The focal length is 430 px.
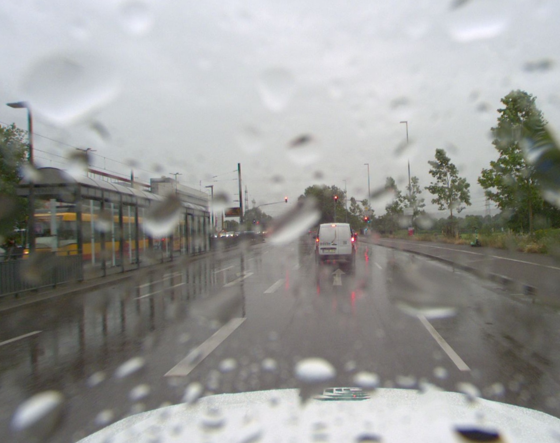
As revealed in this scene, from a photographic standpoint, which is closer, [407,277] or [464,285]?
[464,285]

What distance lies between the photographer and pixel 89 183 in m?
14.0

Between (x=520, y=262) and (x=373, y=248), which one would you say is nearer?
(x=520, y=262)

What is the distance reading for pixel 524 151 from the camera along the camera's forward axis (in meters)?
21.3

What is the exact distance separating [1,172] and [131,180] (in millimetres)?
17596

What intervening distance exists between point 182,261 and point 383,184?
4930 cm

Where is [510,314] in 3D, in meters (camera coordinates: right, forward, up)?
(3.94, 6.86, -1.56)

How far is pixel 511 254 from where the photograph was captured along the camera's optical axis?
17385 millimetres

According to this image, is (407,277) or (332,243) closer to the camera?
(332,243)

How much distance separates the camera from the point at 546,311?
7.08 metres

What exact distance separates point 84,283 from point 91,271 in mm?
4116

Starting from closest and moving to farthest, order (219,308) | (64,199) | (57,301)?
(219,308)
(57,301)
(64,199)

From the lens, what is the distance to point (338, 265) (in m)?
17.4

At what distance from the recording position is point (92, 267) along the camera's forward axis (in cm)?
1363

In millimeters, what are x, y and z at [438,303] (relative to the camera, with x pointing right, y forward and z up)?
(3169, 8138, -1600)

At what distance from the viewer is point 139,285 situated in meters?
12.6

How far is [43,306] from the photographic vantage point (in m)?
9.76

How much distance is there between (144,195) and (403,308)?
13432 millimetres

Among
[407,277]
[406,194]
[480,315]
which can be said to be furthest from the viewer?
[406,194]

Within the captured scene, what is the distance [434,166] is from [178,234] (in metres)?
22.4

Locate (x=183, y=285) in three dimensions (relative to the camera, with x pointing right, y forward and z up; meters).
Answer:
(-2.54, 12.14, -1.75)

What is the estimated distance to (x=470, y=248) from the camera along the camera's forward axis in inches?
872

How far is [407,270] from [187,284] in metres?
34.5
